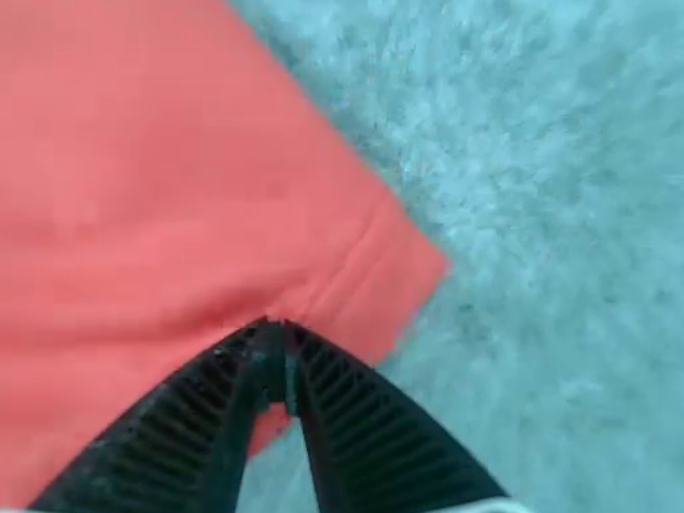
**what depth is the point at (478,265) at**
~154 mm

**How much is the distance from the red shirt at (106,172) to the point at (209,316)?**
~38 mm

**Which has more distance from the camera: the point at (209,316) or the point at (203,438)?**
the point at (209,316)

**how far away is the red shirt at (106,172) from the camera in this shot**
~123 mm

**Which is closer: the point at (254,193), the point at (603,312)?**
the point at (254,193)

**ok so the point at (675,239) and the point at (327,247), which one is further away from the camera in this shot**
the point at (675,239)

